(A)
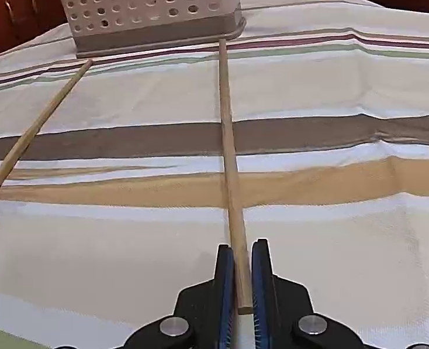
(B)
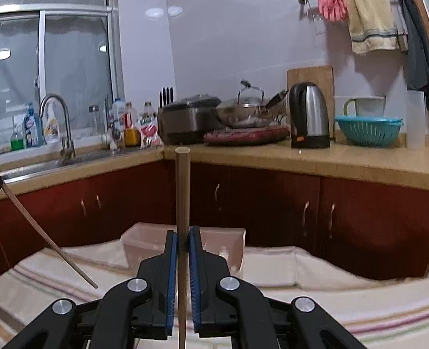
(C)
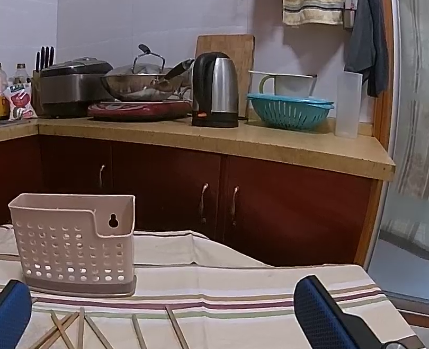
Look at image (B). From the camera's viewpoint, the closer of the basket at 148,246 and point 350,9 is the basket at 148,246.
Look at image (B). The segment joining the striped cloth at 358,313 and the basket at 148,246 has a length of 36.6cm.
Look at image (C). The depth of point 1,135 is 91.9cm.
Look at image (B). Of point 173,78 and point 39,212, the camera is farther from point 173,78.
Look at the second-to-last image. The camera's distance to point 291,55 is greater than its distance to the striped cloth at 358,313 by 80.9cm.
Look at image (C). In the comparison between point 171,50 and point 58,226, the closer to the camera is point 58,226.
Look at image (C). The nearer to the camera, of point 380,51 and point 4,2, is point 380,51.
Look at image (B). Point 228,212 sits 87.9cm from the camera.
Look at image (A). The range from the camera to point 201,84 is 25.3cm.
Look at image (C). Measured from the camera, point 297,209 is 76.1cm away.
